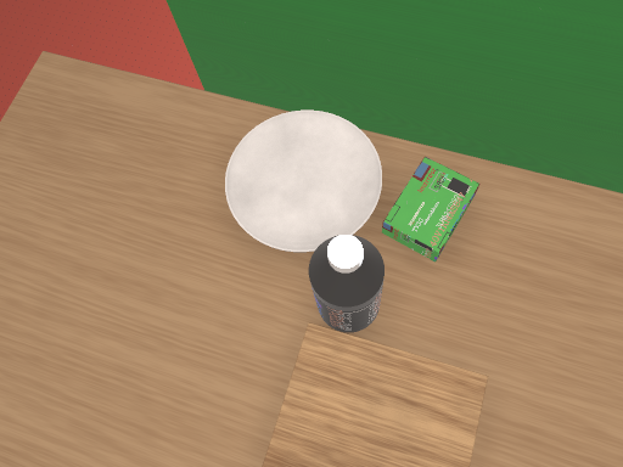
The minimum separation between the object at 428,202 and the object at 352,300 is 5cm.
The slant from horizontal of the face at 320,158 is 0 deg.
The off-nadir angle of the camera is 22 deg.
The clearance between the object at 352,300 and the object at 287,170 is 3cm.
